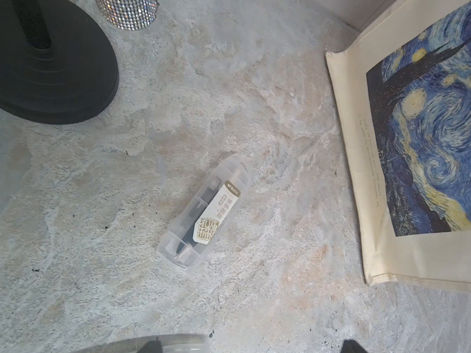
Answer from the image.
If I slice the image with a vertical cut through the gripper, which piece, left or right, would contain the glittery tumbler? Answer in JSON. -> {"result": "left"}
To keep the glittery tumbler in view, which half of the photo should you cover, the left or right? Answer in JSON. -> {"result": "right"}
